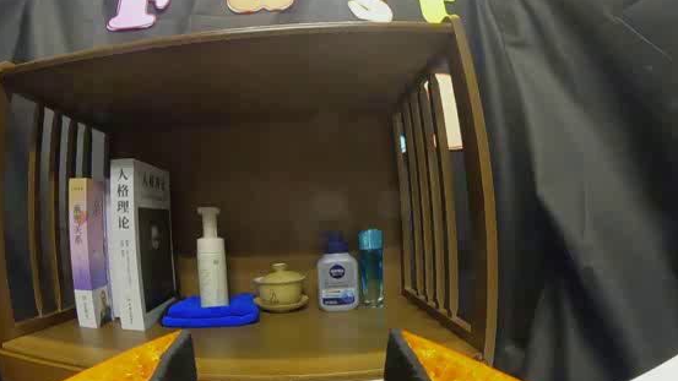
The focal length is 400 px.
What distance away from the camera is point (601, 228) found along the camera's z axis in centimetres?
87.7

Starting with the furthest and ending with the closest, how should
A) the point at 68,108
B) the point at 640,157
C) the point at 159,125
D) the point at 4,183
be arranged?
the point at 640,157 > the point at 159,125 > the point at 68,108 > the point at 4,183

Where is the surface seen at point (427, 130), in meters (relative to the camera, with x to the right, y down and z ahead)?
(0.119, -0.091, 0.525)

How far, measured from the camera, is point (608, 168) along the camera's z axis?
2.939 feet

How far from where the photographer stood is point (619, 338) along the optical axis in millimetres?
726

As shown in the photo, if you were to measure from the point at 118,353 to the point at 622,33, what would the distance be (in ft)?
4.415

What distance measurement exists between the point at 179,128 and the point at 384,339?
55.4 cm

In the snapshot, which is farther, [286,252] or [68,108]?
[286,252]

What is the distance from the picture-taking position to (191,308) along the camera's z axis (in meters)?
0.525

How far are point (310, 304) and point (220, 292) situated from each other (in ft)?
0.506

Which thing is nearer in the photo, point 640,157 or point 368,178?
point 368,178

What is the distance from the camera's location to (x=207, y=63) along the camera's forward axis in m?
0.432

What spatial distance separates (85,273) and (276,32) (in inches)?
16.91

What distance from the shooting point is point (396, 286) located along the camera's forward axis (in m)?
0.688

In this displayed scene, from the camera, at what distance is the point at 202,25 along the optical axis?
1.304m

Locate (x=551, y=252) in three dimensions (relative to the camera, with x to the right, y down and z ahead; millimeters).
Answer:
(624, 212, 1051)

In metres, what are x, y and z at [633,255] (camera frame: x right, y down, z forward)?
(0.716, 0.184, 0.768)

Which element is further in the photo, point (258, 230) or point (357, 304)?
point (258, 230)

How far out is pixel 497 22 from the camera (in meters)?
1.485

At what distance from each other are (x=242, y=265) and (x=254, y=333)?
21.7 centimetres

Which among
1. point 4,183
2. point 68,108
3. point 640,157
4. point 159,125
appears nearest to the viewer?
point 4,183

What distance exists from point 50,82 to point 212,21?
1.077 meters

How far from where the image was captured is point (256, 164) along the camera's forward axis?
0.708 metres
